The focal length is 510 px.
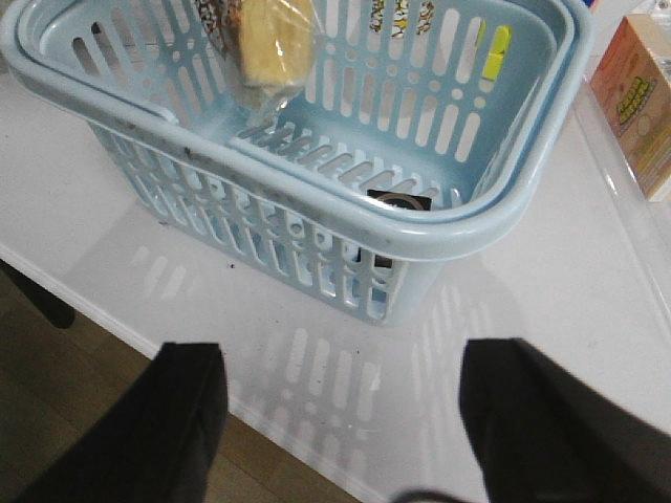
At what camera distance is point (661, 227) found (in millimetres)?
455

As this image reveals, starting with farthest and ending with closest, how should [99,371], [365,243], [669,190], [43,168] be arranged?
[99,371] > [43,168] > [669,190] > [365,243]

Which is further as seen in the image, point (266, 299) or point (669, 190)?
point (669, 190)

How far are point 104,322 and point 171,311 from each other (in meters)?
0.05

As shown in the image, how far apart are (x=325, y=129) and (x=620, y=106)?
10.96 inches

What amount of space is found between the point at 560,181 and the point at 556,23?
7.66 inches

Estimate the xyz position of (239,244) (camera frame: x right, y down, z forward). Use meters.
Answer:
(-0.073, 0.004, 0.404)

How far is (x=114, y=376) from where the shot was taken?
46.55 inches

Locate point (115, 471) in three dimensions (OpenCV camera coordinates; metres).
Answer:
(-0.031, 0.033, 0.074)

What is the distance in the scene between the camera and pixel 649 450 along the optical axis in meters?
0.07

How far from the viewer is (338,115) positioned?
1.605 ft

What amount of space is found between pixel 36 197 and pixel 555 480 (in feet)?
1.63

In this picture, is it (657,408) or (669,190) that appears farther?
(669,190)

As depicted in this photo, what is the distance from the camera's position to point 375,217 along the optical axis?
22.9 cm

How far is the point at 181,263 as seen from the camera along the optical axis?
0.43 metres

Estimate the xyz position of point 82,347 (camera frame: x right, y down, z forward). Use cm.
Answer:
(-58.6, 25.4, 122.1)

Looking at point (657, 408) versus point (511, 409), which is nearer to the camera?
point (511, 409)

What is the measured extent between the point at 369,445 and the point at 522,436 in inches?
11.75

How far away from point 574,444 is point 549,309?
364 millimetres

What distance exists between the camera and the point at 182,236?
0.44 metres

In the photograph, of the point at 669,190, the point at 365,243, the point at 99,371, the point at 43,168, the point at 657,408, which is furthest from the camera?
the point at 99,371

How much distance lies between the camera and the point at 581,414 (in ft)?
0.25

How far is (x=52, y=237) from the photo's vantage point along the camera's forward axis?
0.44m
